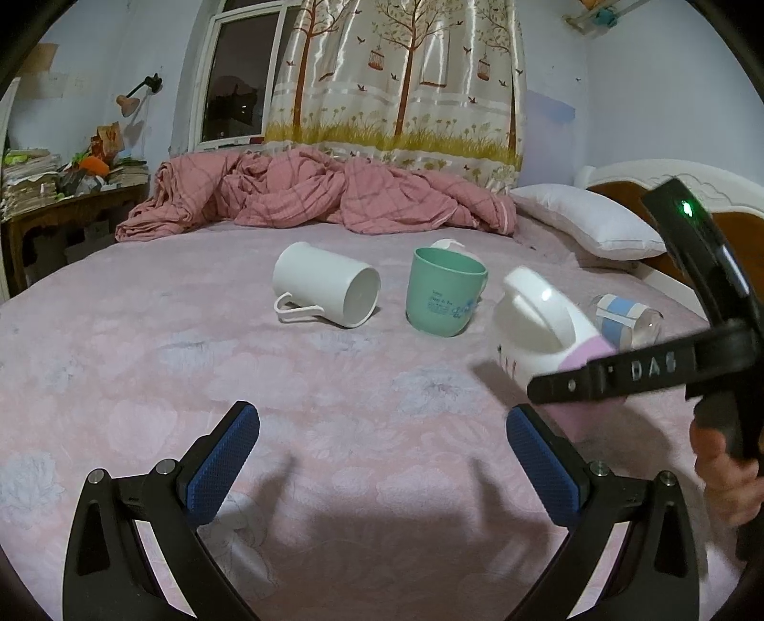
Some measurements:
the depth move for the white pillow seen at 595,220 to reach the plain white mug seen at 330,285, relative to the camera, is closer
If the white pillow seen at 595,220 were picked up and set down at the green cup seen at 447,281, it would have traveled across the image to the left.
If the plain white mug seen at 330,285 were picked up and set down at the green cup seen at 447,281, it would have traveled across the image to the right.
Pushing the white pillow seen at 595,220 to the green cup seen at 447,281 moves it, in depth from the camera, closer
